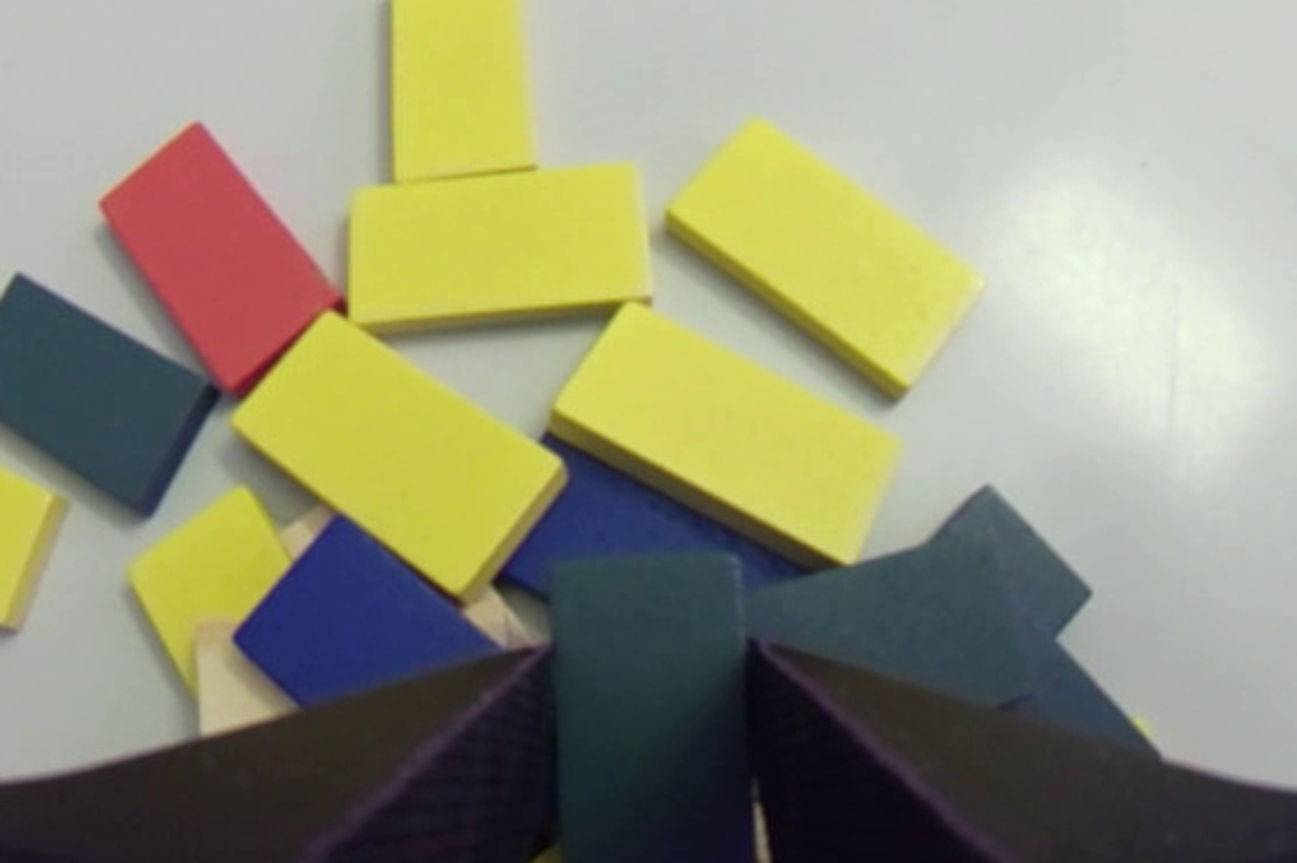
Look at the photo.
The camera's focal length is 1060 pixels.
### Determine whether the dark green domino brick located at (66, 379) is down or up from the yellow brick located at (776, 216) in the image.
down

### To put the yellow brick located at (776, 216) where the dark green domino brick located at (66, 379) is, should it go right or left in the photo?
left

